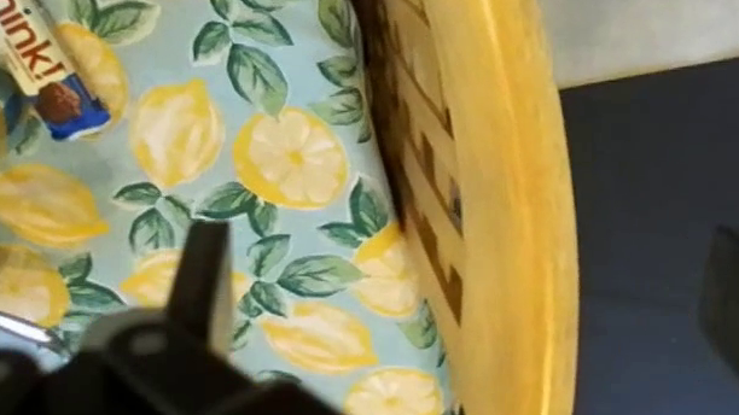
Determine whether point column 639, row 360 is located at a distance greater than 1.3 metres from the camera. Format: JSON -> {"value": true}
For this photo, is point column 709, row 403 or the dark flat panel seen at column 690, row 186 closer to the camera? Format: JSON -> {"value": "dark flat panel seen at column 690, row 186"}
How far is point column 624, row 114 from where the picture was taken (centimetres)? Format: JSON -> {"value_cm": 139.8}
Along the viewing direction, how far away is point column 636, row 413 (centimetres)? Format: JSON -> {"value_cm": 174.7}
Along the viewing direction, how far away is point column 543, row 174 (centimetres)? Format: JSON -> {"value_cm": 36.8}
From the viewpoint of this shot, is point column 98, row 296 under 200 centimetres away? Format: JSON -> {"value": true}
